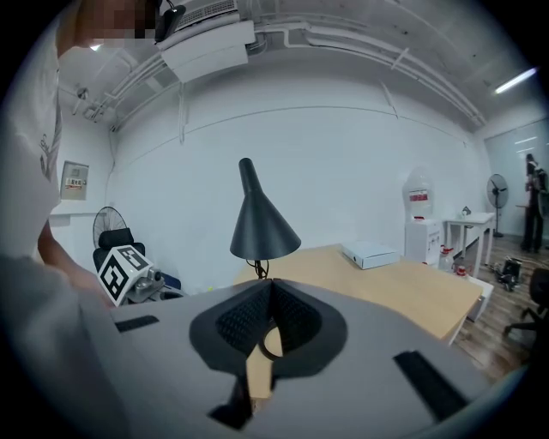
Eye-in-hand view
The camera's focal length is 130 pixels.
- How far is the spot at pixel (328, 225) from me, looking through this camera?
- It's roughly 111.4cm from the lens.
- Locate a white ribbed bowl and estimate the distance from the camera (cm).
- I don't see the white ribbed bowl anywhere in the frame.
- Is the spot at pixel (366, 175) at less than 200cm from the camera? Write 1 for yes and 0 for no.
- 1
